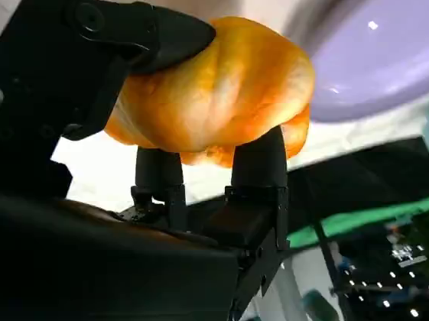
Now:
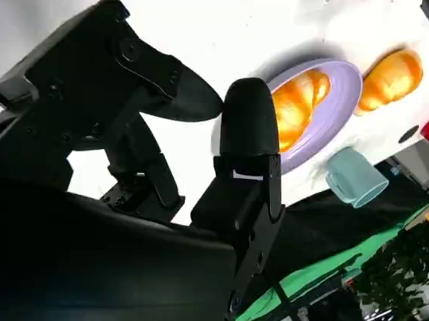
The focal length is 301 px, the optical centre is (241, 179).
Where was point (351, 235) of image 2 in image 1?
[416, 189]
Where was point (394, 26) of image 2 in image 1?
out of view
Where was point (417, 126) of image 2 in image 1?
out of view
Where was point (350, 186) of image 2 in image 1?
out of view
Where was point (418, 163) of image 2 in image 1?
out of view
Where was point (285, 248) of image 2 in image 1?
[336, 188]
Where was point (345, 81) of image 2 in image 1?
out of view
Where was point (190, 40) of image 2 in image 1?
out of view
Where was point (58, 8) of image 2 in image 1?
out of view
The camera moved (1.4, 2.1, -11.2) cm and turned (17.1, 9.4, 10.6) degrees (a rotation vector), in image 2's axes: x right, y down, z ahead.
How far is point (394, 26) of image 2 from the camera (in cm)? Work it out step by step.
Same point in image 1: out of view, so can't triangulate
Depth ≈ 34.6 cm
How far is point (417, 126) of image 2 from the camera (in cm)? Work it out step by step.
Same point in image 1: out of view, so can't triangulate
Depth ≈ 69.1 cm
